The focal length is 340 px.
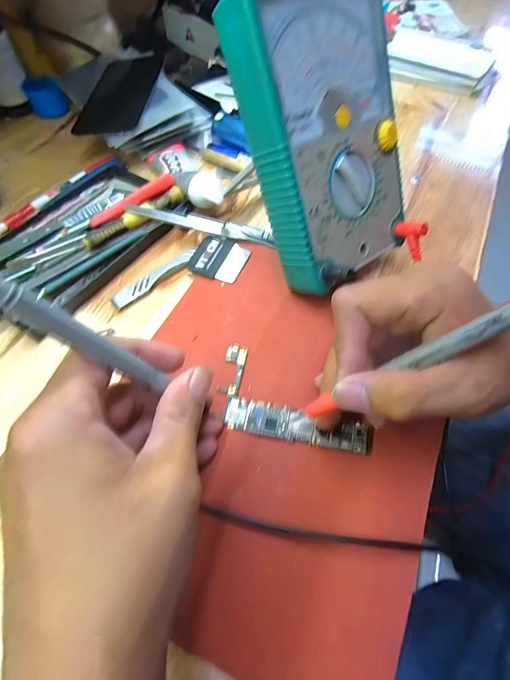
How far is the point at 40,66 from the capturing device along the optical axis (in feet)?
1.34

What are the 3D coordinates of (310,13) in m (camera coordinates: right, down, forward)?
(0.030, -0.178, 0.187)

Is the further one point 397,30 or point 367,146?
point 397,30

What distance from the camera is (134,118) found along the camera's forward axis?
1.503ft

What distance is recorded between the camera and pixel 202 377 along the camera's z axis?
0.17 m

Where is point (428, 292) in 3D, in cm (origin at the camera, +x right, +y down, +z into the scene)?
(7.6, -2.1, 15.0)

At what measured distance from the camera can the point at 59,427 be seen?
0.377 feet

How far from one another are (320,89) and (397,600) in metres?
0.27

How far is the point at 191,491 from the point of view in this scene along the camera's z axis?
0.12 metres

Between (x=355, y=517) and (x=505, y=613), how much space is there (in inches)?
10.00

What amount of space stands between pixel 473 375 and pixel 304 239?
0.12m

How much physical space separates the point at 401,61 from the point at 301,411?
1.695 ft

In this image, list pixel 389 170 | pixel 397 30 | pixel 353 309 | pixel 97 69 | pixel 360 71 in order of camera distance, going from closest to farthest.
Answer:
pixel 353 309 < pixel 360 71 < pixel 389 170 < pixel 97 69 < pixel 397 30

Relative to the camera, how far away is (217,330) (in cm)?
24.3

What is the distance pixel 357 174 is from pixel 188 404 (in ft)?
0.60

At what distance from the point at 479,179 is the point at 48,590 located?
1.483 feet

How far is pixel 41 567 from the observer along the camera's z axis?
102 mm

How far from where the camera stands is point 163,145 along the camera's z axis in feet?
1.14

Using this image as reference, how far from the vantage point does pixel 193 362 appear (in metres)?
0.23

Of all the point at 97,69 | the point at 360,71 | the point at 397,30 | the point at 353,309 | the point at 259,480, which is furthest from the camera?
the point at 397,30

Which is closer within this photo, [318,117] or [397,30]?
[318,117]

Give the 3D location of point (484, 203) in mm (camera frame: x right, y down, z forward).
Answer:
(223, -133, 333)

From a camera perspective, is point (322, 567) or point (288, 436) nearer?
point (322, 567)
